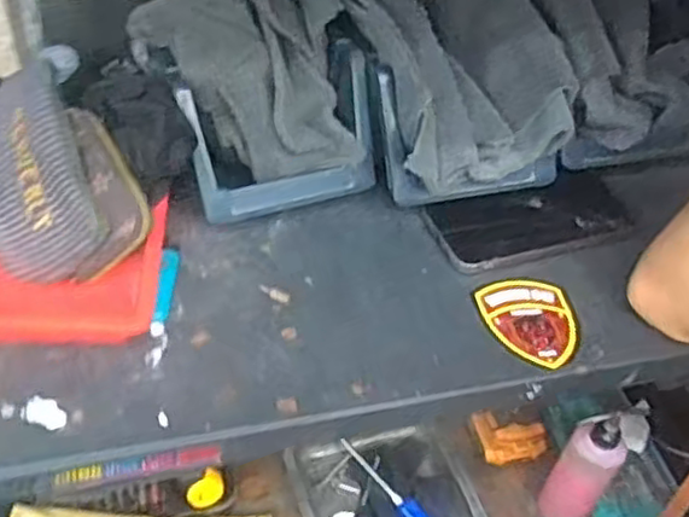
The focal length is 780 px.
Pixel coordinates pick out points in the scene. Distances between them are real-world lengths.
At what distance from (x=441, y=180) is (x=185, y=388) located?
0.234 meters

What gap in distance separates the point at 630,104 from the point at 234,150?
31.6 cm

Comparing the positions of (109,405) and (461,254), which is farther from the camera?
(461,254)

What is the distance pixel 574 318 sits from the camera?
0.570m

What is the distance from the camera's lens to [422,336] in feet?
1.769

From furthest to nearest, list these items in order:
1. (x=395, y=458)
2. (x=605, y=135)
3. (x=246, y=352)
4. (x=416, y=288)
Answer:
(x=395, y=458) → (x=605, y=135) → (x=416, y=288) → (x=246, y=352)

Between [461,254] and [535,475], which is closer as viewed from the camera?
[461,254]

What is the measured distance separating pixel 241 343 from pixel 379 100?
0.699 ft

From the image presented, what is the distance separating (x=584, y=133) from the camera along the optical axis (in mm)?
633

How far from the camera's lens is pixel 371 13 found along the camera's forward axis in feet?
1.912

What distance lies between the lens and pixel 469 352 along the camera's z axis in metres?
0.534

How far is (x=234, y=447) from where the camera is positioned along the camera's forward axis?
47.3 centimetres

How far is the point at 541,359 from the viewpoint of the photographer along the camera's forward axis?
53.9cm

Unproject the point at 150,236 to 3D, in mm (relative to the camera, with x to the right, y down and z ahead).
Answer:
(-133, -15, 529)

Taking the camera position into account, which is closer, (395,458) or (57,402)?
(57,402)

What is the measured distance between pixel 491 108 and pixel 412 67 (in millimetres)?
74

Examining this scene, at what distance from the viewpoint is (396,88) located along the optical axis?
1.887 ft

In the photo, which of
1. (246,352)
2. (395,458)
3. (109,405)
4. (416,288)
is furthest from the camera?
(395,458)

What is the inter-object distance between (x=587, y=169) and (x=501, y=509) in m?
0.425

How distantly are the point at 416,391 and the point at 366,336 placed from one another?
0.058m

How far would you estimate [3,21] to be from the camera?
62.1cm

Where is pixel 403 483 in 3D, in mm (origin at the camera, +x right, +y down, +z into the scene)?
(65, 249, 869)

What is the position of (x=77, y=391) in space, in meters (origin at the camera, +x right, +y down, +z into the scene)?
(-0.167, 0.083, 0.479)
